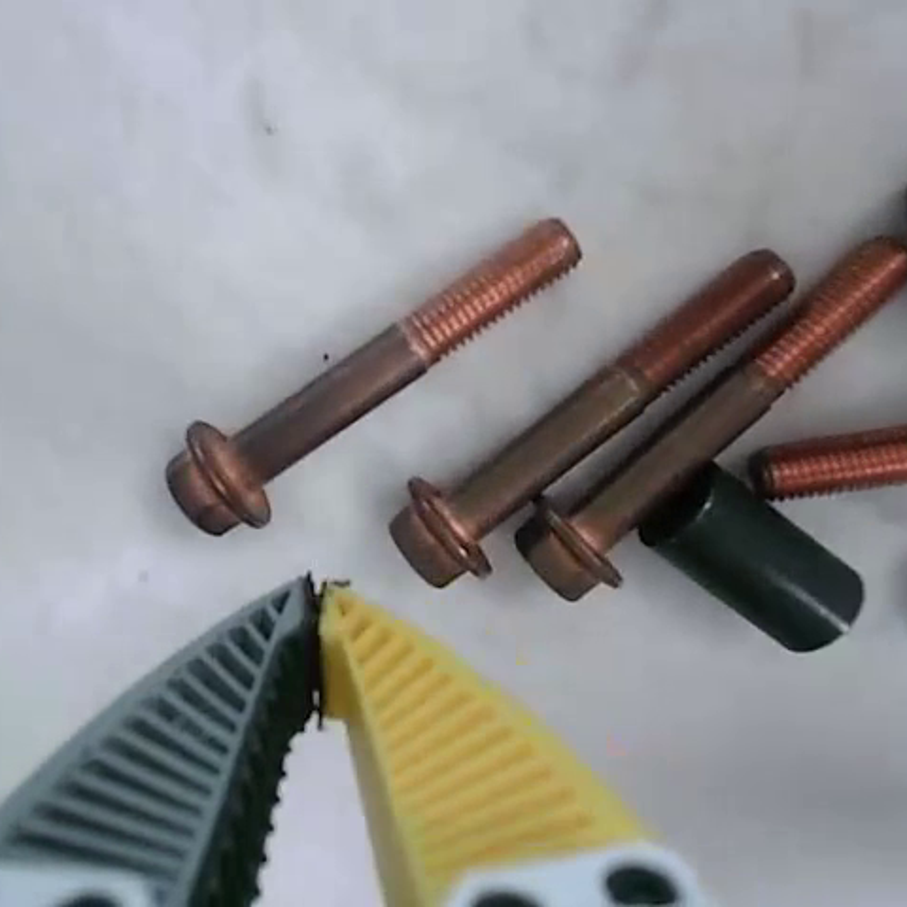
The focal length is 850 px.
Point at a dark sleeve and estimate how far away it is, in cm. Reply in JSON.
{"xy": [752, 560], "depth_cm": 14.5}
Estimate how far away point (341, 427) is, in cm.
14.9
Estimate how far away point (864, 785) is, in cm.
17.7
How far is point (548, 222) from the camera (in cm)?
14.3
